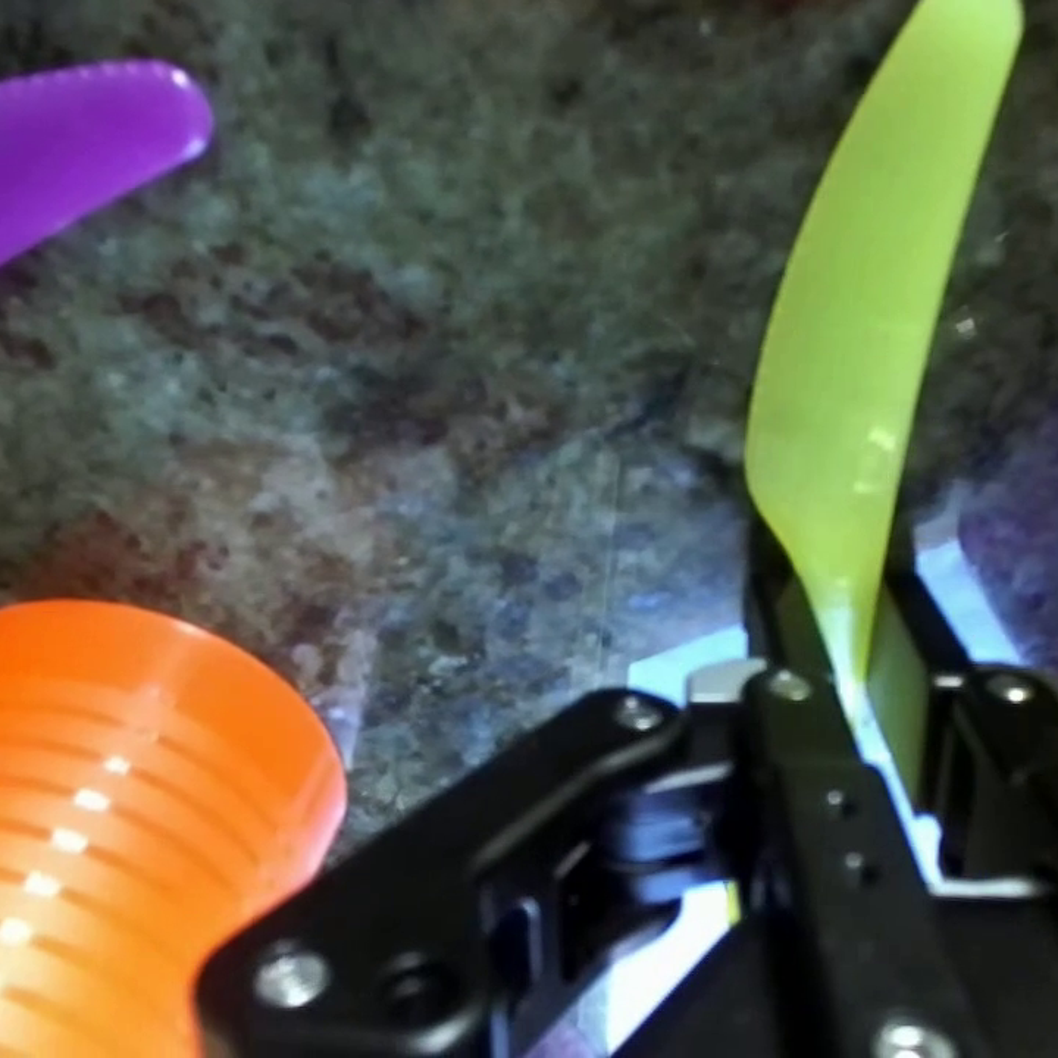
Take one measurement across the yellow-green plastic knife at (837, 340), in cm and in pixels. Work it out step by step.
Actual span: about 2.2 cm
Edge pixels: (768, 324), (927, 361)
Span in the image = sqrt((927 - 768)^2 + (361 - 324)^2) = 163 px
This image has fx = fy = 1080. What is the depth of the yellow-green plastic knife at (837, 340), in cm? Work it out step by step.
Distance = focal length * actual span / span in the image = 1080 * 2.2 / 163 = 14.6 cm
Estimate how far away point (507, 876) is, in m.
0.096
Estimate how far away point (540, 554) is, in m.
0.170
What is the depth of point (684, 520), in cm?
16.5
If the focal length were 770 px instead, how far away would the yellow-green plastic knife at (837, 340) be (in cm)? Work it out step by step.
Distance = focal length * actual span / span in the image = 770 * 2.2 / 163 = 10.4 cm
